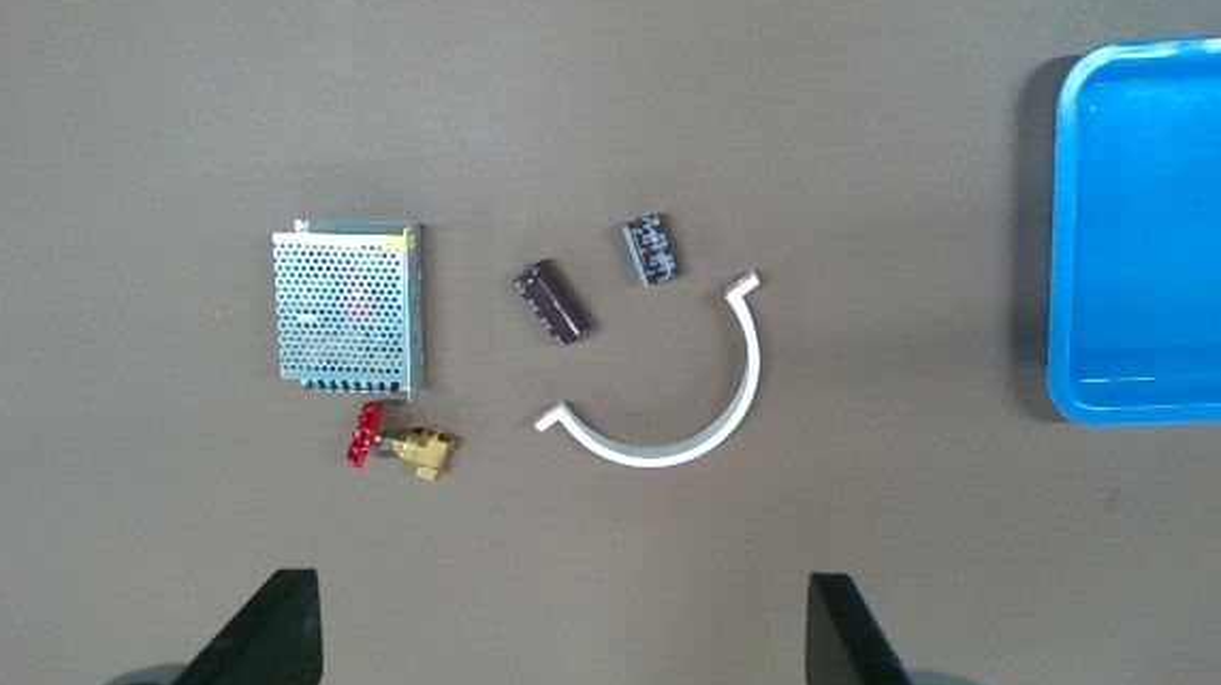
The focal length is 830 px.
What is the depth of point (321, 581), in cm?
68.4
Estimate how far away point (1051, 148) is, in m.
0.586
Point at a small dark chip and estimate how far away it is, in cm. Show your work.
Position in the image: (647, 242)
Edges: (642, 218), (661, 282)
Size in pixels = sqrt((661 - 642)**2 + (282 - 218)**2) = 67 px
Real size ~ 4.7 cm
Distance = focal length * real size / size in pixels = 830 * 4.7 / 67 = 58.2 cm
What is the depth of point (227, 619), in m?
0.695
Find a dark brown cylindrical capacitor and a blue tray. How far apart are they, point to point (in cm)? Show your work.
Dark brown cylindrical capacitor: at (538, 284), depth ~ 60.5 cm
Blue tray: at (1170, 284), depth ~ 59.8 cm
Offset in the image plane ~ 46.1 cm
Depth offset = 60.5 - 59.8 = 0.7 cm
Total distance = sqrt(offset in the image plane**2 + depth offset**2) = sqrt(46.1**2 + 0.7**2) = 46.1 cm
